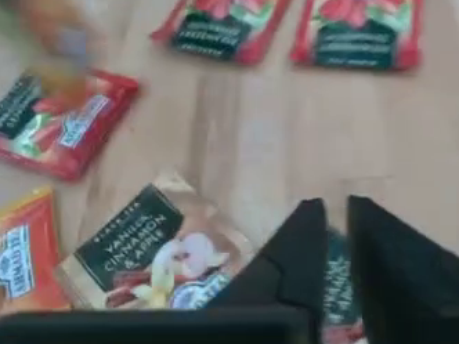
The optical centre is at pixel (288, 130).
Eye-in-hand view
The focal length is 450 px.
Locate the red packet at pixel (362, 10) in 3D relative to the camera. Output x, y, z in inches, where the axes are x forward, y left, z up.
[9.4, -1.6, 2.5]
